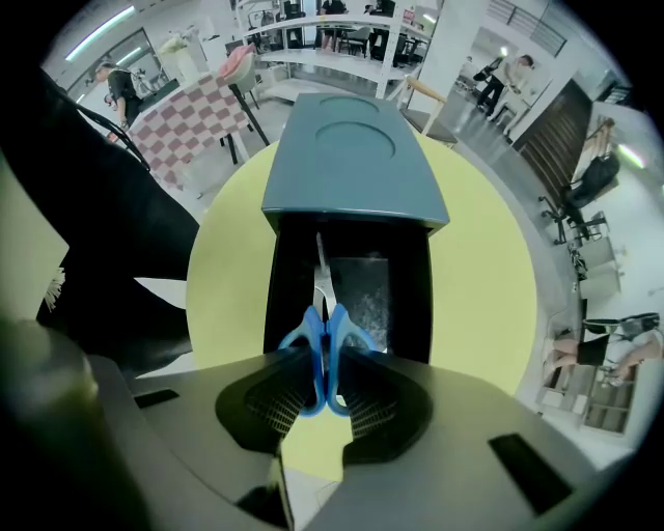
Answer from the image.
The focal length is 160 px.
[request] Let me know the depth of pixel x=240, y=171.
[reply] Depth: 7.8in.
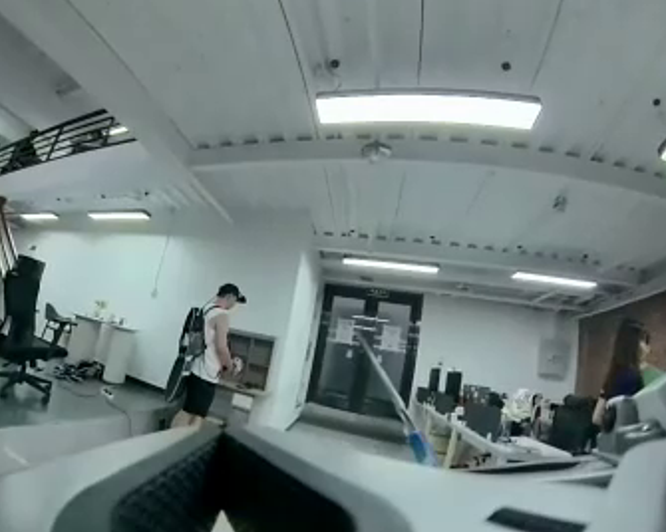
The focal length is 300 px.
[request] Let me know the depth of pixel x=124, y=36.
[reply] Depth: 49.7in.
